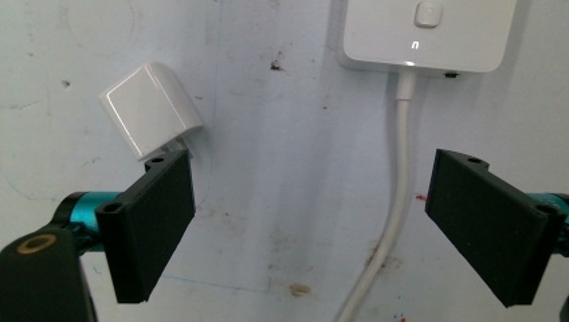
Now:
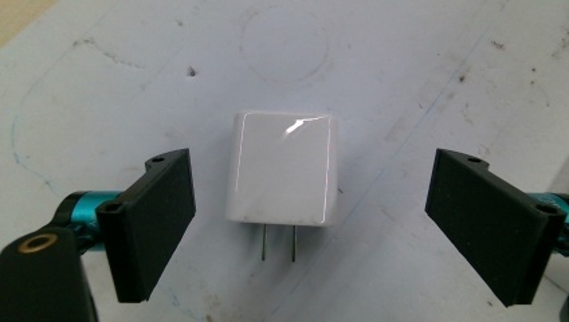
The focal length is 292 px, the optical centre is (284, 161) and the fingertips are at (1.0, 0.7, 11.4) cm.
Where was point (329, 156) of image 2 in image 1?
[164, 89]
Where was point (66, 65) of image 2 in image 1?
out of view
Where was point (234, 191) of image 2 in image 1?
[132, 144]
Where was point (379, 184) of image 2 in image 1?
[220, 77]
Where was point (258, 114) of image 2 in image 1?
[116, 89]
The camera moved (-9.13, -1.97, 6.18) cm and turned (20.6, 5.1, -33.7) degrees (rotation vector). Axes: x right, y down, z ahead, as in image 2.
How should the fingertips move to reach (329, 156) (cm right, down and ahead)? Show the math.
Match in image 1: (164, 89)
Lens distortion: small
Without the rotation = (164, 89) rotated by (-20.6, -5.1, 33.7) degrees = (172, 129)
Parallax in x = 172 - 329 = -157 px
Pixels from centre = 172 - 284 = -112 px
Depth = (focal length * move right - pixels from centre * move ahead) / parallax = (292 * (-9.13) - (-112) * 6.18) / (-157) = (-2665.96 - (-692.16)) / (-157) = -1973.8 / (-157) = 12.6 cm
Right of the camera = (x - centre x) * depth / focal length = (329 - 284) * 12.6 / 292 = 1.9 cm
Down from the camera = (y - centre y) * depth / focal length = (156 - 161) * 12.6 / 292 = -0.2 cm
Offset = (right, down, depth) - fingertips = (1.9, -0.2, 12.6) - (1.0, 0.7, 11.4) = (0.9, -0.9, 1.2) cm
Between the fingers? maybe
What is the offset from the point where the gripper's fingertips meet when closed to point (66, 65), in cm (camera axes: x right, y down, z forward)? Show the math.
Match in image 1: out of view, so can't triangulate
Estimated depth ~ 16.0 cm
Right of the camera ~ -12.1 cm
Down from the camera ~ -5.3 cm
Offset = (right, down, depth) - fingertips = (-12.1, -5.3, 16.0) - (1.0, 0.7, 11.4) = (-13.1, -6.0, 4.6) cm
Between the fingers? no
